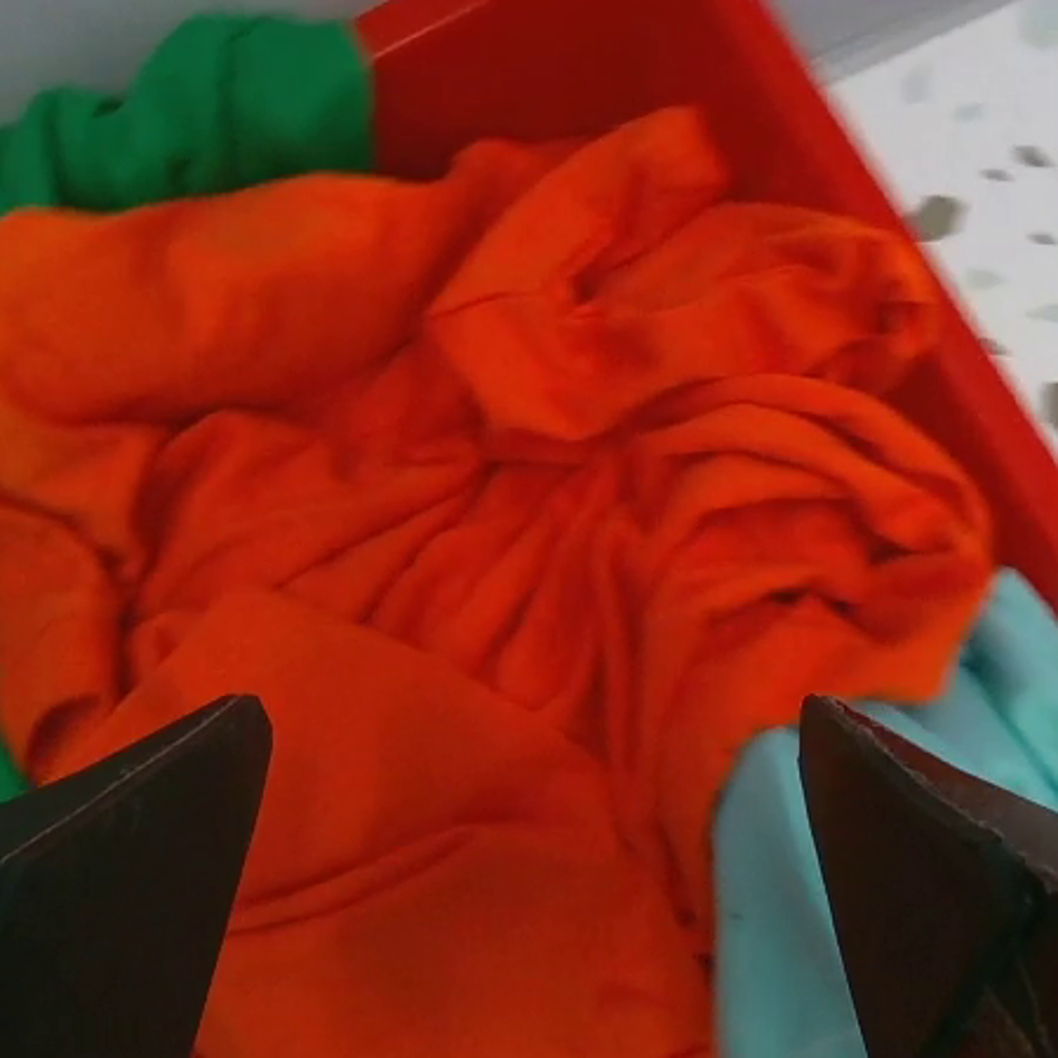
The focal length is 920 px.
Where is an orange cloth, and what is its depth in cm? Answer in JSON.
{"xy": [504, 469], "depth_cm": 24.8}
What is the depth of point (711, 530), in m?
0.211
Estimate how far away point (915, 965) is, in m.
0.101
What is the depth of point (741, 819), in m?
0.182
